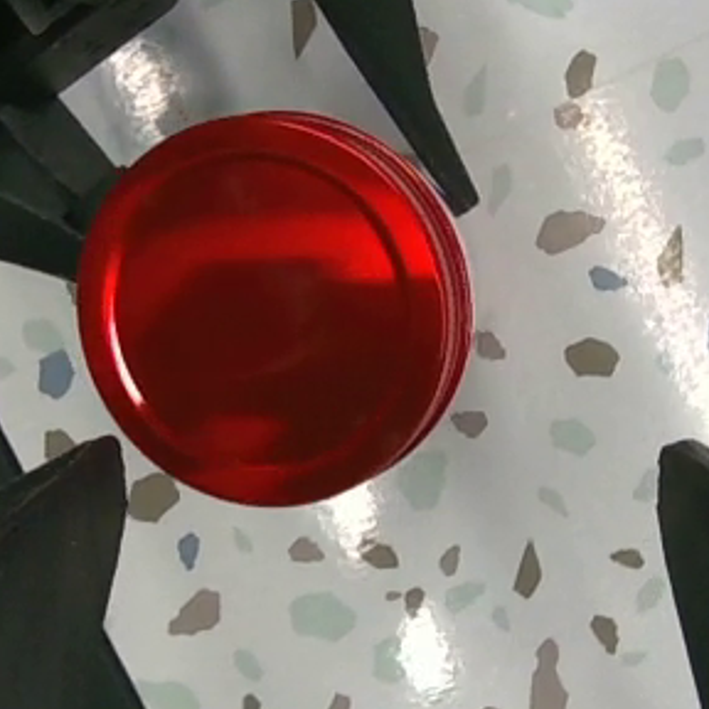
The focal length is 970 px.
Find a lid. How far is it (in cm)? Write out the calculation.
Pixel: (274, 308)
Opposite edges: (237, 118), (314, 501)
Size in the image = √((314 - 237)² + (501 - 118)²) = 391 px
Actual size ≈ 6.1 cm
Distance from the camera = focal length × actual size / size in the image = 970 × 6.1 / 391 = 15.1 cm
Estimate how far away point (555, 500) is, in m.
0.301
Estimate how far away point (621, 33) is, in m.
0.285
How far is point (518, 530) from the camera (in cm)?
30.3
